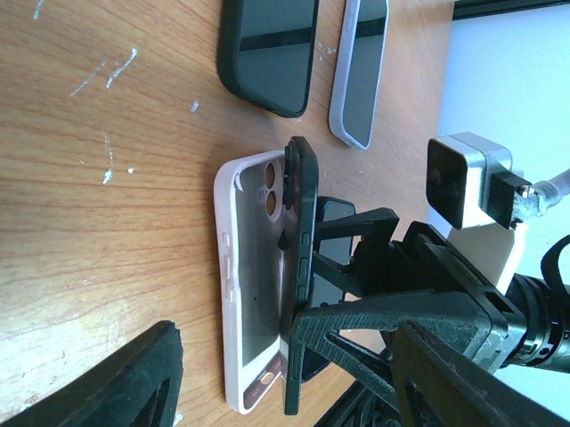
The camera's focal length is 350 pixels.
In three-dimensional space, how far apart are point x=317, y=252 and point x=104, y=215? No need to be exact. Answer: About 148 mm
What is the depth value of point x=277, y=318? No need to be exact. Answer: About 231 mm
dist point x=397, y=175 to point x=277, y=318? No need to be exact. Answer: About 342 mm
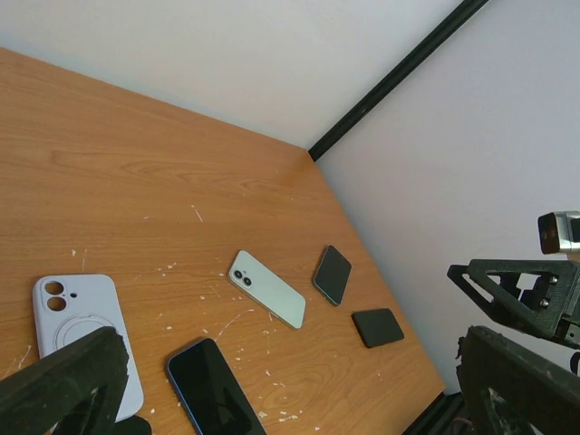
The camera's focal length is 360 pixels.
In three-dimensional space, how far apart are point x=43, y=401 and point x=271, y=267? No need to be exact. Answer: About 545 mm
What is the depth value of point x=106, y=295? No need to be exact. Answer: About 372 mm
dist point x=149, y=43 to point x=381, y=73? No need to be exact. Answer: About 578 mm
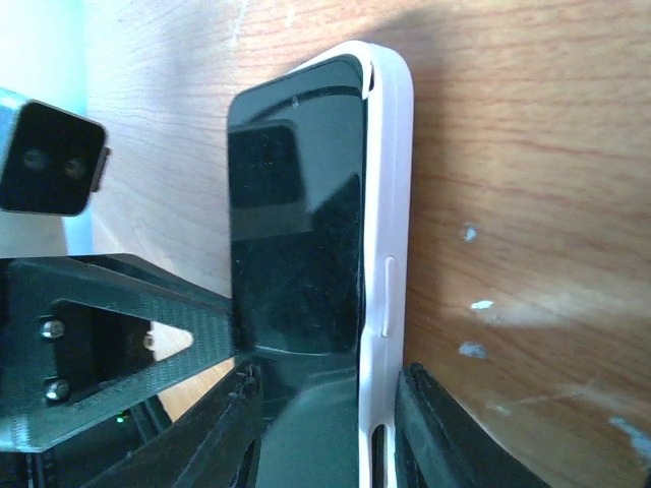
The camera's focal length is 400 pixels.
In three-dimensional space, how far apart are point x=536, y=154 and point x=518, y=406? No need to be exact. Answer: About 53 mm
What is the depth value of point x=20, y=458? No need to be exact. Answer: About 280 mm
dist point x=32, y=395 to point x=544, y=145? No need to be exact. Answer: About 169 mm
